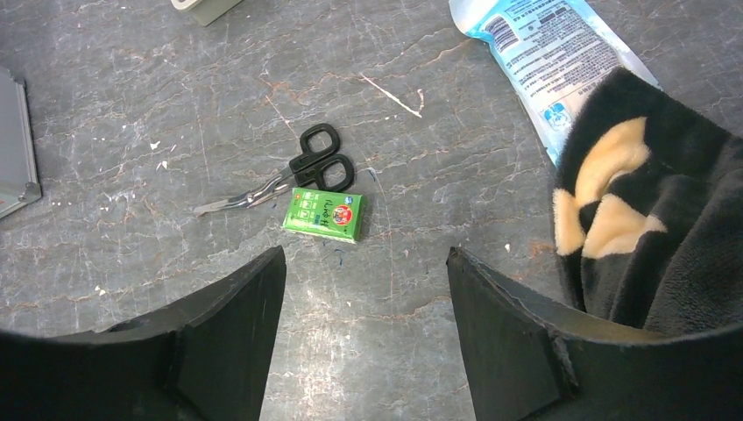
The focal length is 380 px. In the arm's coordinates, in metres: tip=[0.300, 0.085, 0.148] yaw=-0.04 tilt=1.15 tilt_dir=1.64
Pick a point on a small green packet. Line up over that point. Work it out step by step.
Small green packet: at (326, 212)
Where the gripper would land: (410, 278)
Gap right in the picture ~ -0.060 m
Gap up in the picture ~ 0.049 m
Picture right, in the arm's axes = (cos(yaw), sin(yaw)) = (cos(-0.04), sin(-0.04)) = (0.999, -0.040)
Picture up, in the arm's axes = (-sin(yaw), cos(yaw)) = (0.040, 0.999)
Move = gap right * picture right + gap up * picture up = -0.060 * (0.999, -0.040) + 0.049 * (0.040, 0.999) = (-0.058, 0.051) m
Target = tip + move = (0.300, 0.085) + (-0.058, 0.051) = (0.242, 0.136) m
Distance to move = sqrt((-0.058)**2 + 0.051**2) = 0.077 m
Lined up already (within 0.02 m)? 0.077 >= 0.02, so no
